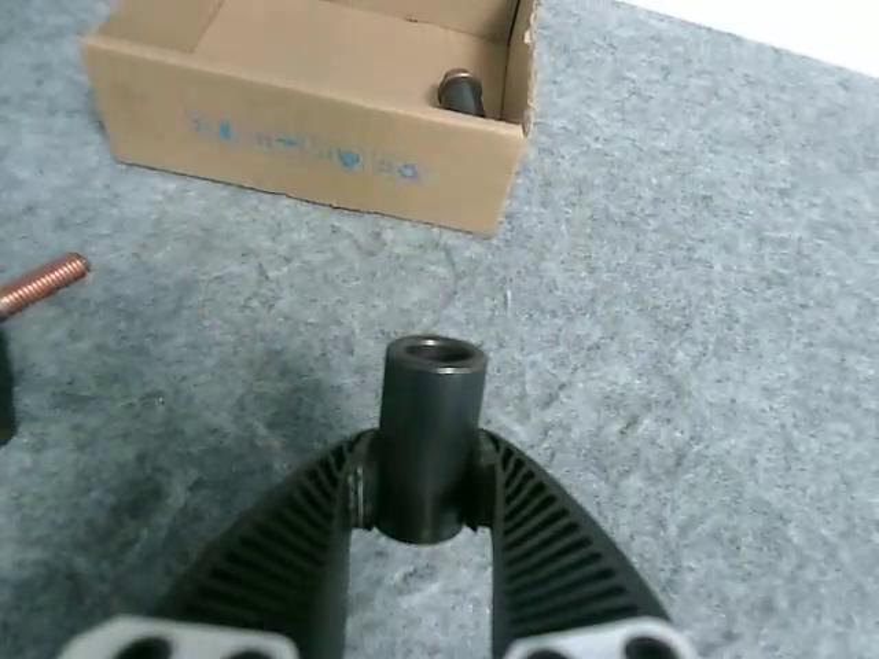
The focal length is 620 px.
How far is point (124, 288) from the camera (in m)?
0.21
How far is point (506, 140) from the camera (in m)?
0.21
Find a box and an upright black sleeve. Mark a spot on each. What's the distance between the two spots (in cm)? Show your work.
Box: pixel (317, 137), depth: about 21.9 cm
Upright black sleeve: pixel (433, 413), depth: about 11.5 cm
Difference across the image: about 9.5 cm
Depth difference = 21.9 - 11.5 = 10.4 cm
Total distance = sqrt(difference across the image^2 + depth difference^2) = sqrt(9.5^2 + 10.4^2) = 14.1 cm
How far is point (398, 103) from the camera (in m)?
0.21
